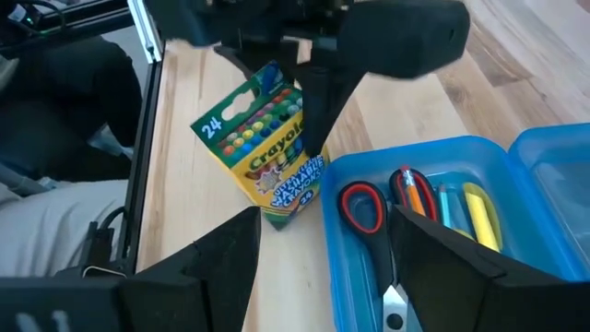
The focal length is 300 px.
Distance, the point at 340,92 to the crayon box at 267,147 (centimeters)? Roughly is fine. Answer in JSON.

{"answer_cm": 5}

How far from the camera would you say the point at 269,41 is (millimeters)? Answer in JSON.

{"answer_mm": 190}

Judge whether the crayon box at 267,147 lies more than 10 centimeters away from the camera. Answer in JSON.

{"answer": true}

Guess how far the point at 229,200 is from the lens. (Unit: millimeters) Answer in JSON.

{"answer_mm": 282}

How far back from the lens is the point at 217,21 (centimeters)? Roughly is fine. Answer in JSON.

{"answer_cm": 13}

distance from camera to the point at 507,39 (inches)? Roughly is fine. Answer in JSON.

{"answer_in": 13}

